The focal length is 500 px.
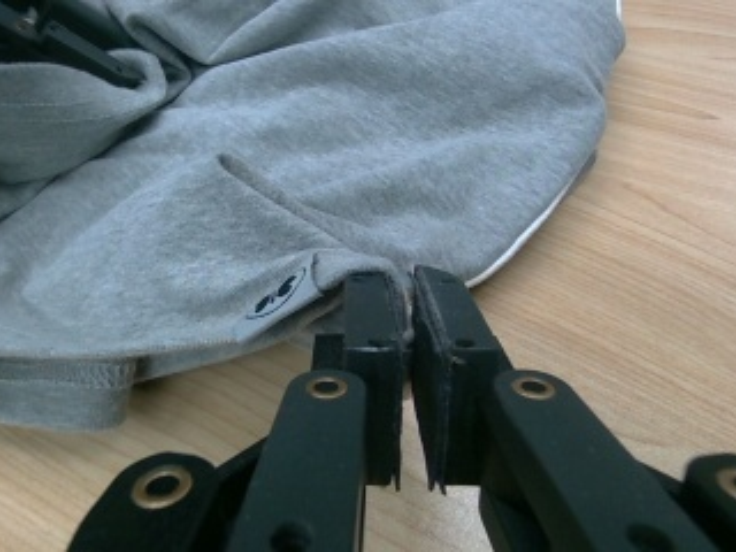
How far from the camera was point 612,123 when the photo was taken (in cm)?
21.7

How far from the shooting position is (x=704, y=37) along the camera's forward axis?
251 millimetres

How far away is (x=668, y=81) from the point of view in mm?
232

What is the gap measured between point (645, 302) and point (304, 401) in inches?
5.51

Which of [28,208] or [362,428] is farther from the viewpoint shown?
[28,208]

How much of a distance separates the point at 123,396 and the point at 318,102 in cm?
12.8

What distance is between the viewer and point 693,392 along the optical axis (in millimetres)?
148

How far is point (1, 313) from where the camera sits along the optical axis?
15.8 centimetres

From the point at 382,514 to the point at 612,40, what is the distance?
0.667 feet

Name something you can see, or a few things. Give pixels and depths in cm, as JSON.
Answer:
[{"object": "stitched hem", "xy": [42, 385], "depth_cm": 14.0}]

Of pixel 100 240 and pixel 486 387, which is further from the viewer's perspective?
pixel 100 240

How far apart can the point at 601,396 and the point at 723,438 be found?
32 mm

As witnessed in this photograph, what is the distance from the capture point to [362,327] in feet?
0.275

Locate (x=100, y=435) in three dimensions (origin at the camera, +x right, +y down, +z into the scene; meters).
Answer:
(-0.078, 0.047, 0.144)

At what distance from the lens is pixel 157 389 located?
0.509 feet

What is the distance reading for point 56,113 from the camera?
0.635 feet

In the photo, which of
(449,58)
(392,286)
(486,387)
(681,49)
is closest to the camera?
(486,387)

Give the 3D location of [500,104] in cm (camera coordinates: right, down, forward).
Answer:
(5.0, -6.5, 18.9)
